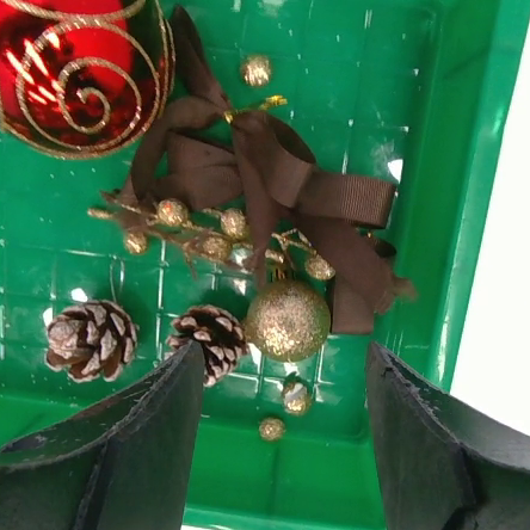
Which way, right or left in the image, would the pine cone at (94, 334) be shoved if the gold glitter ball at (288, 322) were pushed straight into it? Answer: left
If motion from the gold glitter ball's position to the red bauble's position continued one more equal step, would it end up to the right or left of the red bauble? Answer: left
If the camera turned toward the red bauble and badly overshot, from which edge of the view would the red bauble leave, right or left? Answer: right
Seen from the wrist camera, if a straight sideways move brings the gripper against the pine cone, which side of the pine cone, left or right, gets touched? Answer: right
